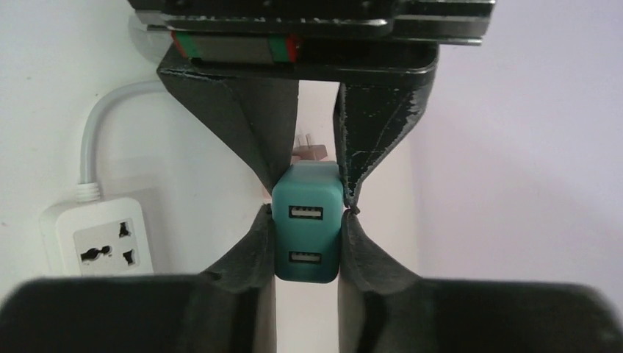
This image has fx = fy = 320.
Someone behind the camera is looking at the teal plug. Which way should they turn their head to see the white power strip, right or left?
Left
Would the teal plug need a longer hook than the white power strip to pull it in to the camera?
No
To guard the white power strip against a sideways collision with the teal plug, on which side of the white power strip should a bumper go, right or left?
Right
If I tell someone to run a cable straight from the camera to one object, which needs less cable, the teal plug or the white power strip?
The teal plug
